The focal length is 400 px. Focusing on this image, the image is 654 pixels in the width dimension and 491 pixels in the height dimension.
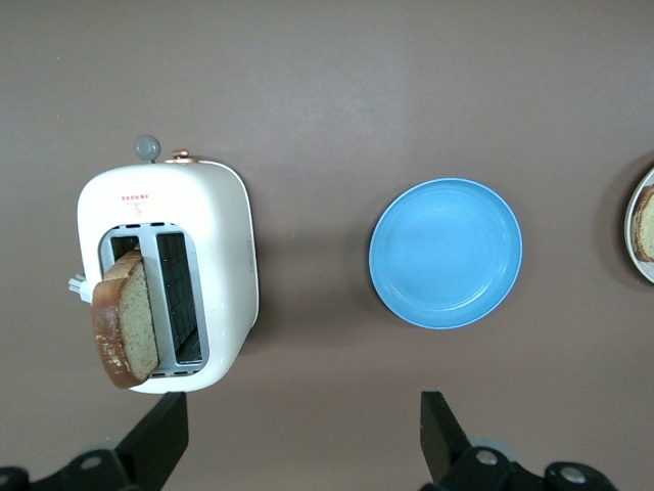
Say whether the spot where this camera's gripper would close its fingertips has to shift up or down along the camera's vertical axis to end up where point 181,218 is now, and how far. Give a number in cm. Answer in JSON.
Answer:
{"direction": "up", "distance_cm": 9.0}

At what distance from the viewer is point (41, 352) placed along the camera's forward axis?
54.5 cm

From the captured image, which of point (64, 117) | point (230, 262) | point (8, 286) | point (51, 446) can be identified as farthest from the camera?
point (51, 446)

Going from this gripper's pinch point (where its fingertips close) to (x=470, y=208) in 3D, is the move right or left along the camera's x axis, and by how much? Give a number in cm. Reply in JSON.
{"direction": "right", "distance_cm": 19.1}

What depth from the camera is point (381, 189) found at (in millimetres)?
511

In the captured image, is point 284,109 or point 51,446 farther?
point 51,446

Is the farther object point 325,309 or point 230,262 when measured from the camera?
point 325,309

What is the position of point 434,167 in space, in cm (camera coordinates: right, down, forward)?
(13.4, -10.6, 50.7)

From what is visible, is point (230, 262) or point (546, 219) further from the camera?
point (546, 219)

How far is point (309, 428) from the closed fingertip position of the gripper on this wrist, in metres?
0.460

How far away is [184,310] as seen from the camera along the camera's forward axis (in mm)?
411

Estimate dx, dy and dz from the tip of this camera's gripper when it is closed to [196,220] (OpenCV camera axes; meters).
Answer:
(-0.109, -0.088, 0.189)

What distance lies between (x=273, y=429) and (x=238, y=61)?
50.0cm

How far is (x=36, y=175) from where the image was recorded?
496 millimetres

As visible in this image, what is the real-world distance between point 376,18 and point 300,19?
90 millimetres

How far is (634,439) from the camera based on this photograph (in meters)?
0.596

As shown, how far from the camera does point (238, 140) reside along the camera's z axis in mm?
494

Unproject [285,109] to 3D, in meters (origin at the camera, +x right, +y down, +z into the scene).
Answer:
(-0.055, -0.172, 0.488)

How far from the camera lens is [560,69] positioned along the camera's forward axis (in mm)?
486

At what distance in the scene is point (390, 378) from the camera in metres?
0.565

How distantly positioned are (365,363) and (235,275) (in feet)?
0.829

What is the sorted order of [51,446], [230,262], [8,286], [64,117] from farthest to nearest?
1. [51,446]
2. [8,286]
3. [64,117]
4. [230,262]

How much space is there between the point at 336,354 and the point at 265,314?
0.115 metres

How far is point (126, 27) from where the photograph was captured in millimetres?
464

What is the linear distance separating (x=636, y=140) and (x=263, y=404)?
0.615 m

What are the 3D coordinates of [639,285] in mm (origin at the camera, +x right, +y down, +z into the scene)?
(430, 50, 547)

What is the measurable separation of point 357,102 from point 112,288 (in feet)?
1.130
